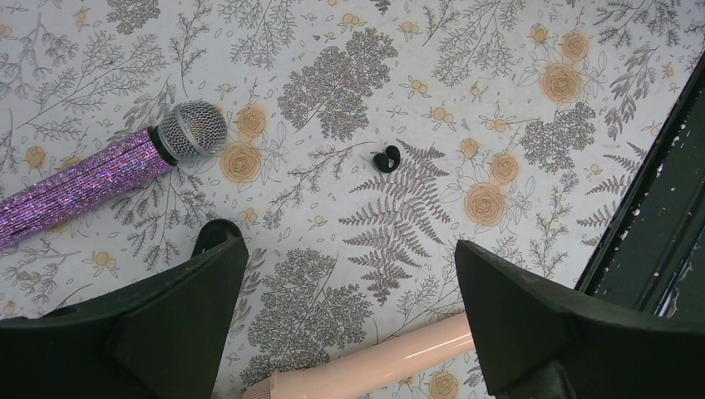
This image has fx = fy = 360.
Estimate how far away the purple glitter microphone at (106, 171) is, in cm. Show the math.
Physical size ≈ 3.9 cm
Opposite edges: (97, 152), (117, 195)
Size in pixels = sqrt((117 - 97)^2 + (195 - 152)^2) = 47 px
Depth = focal length * physical size / size in pixels = 360 * 3.9 / 47 = 29.9 cm
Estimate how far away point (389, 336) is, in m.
0.331
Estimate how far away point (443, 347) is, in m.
0.302
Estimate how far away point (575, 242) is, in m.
0.341
